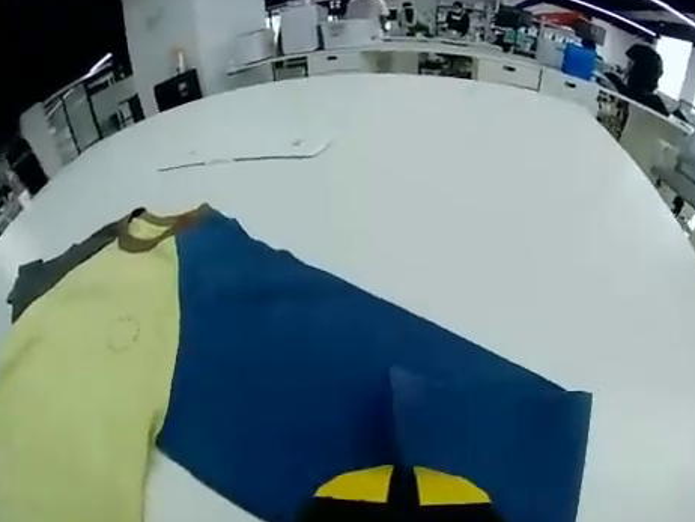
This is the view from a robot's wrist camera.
Q: From where this photo was taken, how far away is point (x=393, y=115)? In mm, please.
A: 459
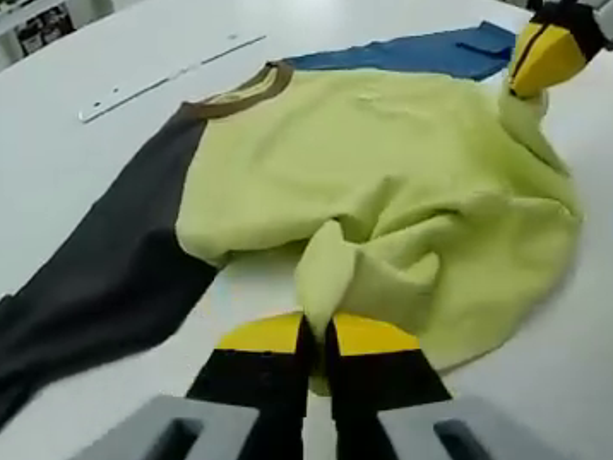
Q: From where this photo was taken, how far away is the brown collar near (x=245, y=89)? In mm, please.
A: 364
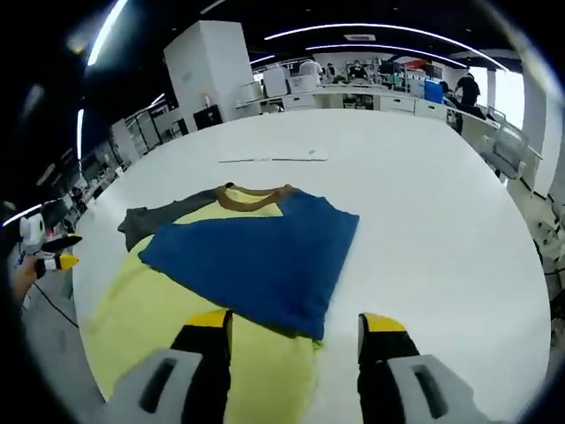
Q: From where this photo was taken, how far away is the grey sleeve near (x=154, y=216)? In mm, please.
A: 322
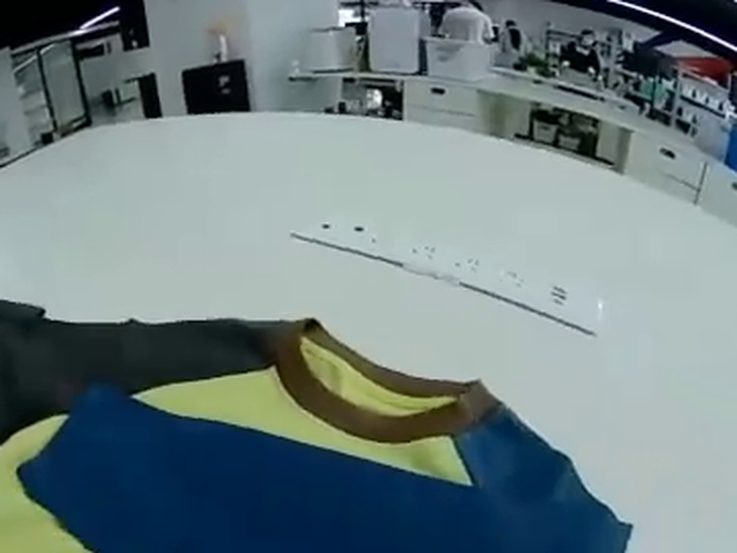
Q: From where this photo was taken, how far away is point (x=539, y=117)? In mm, please.
A: 4300
